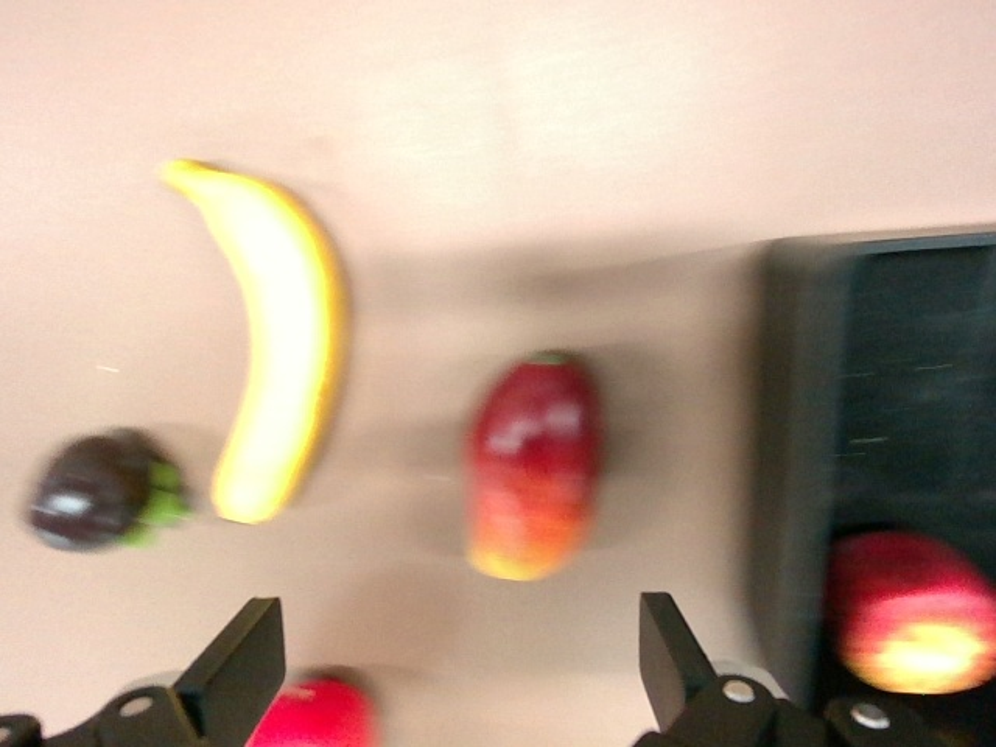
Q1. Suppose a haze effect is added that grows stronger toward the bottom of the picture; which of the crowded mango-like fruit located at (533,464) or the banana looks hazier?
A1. the crowded mango-like fruit

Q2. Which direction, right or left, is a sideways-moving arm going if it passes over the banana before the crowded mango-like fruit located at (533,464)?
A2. right

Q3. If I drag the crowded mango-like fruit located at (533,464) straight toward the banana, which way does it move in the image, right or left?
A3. left

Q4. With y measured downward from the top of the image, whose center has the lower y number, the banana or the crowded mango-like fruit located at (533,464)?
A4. the banana

